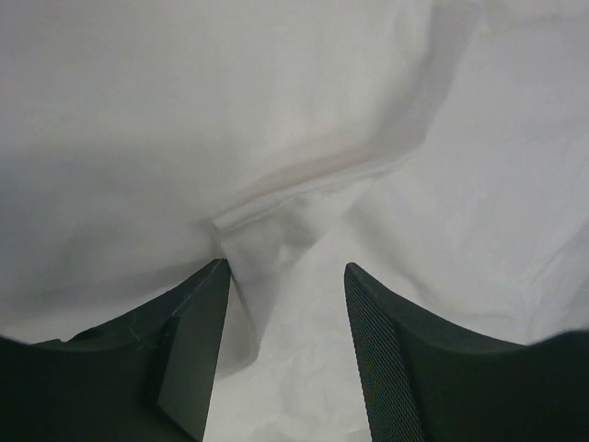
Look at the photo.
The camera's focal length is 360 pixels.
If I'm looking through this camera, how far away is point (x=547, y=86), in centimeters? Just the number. 20.5
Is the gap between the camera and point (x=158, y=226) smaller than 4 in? No.
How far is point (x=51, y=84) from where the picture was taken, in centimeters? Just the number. 10.9
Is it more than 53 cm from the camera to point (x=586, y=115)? No.
